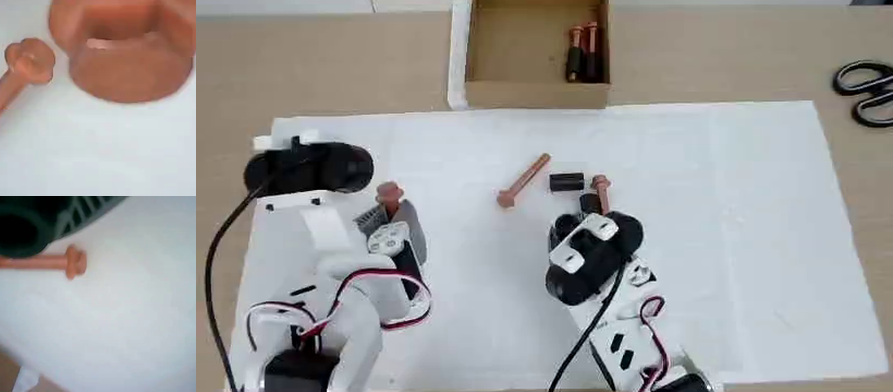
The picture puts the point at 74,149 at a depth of 0.252 m.
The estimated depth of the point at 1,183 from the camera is 0.245 m.
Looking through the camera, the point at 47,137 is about 0.247 m away.
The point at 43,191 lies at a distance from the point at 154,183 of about 0.076 m.
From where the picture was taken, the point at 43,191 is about 0.252 m away.
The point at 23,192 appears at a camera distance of 0.249 m.
